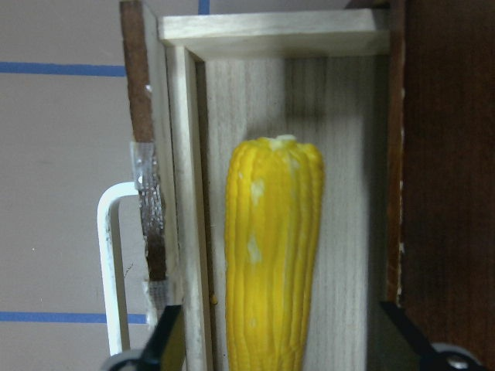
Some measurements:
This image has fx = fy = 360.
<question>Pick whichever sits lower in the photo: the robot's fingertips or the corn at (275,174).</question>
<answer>The robot's fingertips.</answer>
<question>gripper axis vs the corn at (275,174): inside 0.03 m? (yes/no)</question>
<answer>No.</answer>
